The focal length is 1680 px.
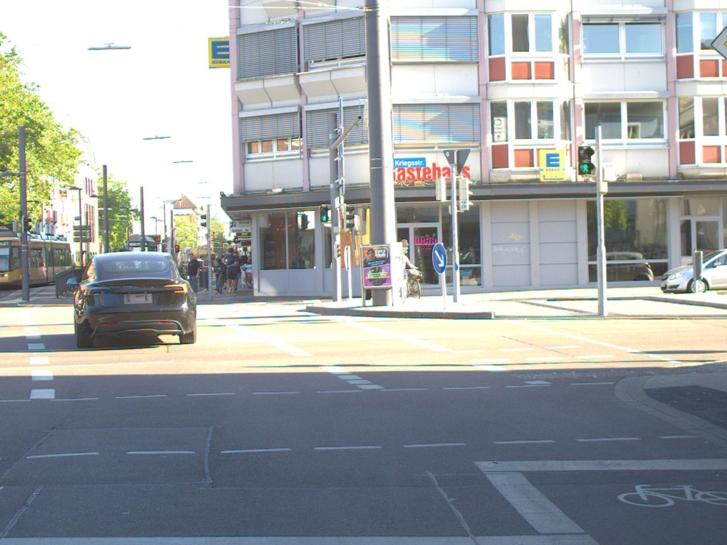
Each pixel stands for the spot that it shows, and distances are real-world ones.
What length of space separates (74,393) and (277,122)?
4389cm

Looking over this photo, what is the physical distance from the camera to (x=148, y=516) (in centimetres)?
925

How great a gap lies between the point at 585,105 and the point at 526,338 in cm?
3463

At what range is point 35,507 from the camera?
952 centimetres

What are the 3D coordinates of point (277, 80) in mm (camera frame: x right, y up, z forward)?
(-3098, 6902, 60530)

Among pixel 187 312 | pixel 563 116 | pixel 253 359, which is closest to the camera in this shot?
pixel 253 359

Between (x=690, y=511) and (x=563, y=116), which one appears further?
(x=563, y=116)

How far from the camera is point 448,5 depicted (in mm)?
58176

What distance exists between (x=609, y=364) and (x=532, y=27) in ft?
139

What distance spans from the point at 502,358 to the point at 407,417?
7445mm

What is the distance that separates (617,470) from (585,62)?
48.8 m

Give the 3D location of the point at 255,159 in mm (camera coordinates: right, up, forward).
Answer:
(-3960, 4134, 61739)

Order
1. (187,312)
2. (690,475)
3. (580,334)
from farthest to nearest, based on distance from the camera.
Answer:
(580,334), (187,312), (690,475)

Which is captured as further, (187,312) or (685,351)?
(187,312)

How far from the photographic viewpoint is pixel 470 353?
23.0 metres

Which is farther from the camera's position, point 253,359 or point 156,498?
point 253,359

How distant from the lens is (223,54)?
72132 millimetres

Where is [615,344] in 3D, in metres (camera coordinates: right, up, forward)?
(3.58, -1.02, 23.86)

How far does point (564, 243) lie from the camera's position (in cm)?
5878

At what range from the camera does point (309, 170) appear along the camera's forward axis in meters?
60.1

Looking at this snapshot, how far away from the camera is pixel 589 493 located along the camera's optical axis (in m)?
10.3

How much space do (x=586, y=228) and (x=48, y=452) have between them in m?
47.9

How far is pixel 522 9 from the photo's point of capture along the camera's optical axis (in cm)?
5804
